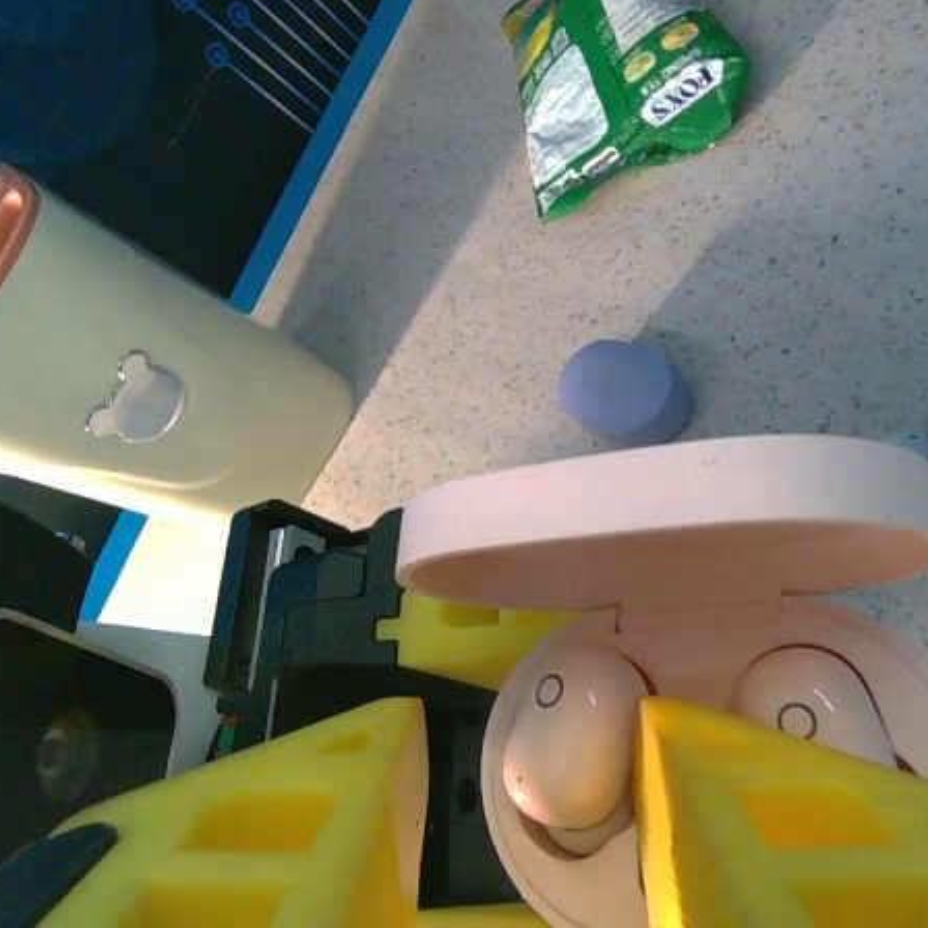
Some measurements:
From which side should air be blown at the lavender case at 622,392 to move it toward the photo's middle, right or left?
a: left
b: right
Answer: b
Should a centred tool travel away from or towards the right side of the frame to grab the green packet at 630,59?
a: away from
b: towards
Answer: b
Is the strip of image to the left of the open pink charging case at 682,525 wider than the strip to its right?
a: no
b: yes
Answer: b
